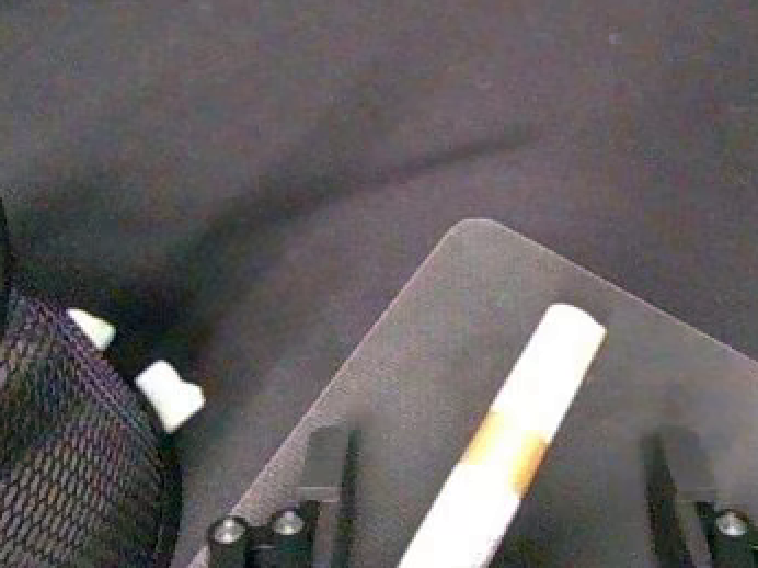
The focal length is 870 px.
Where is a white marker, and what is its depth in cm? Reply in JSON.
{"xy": [461, 534], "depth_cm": 17.2}
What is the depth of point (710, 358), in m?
0.202
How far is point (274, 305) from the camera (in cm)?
20.9
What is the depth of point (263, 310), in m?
0.208
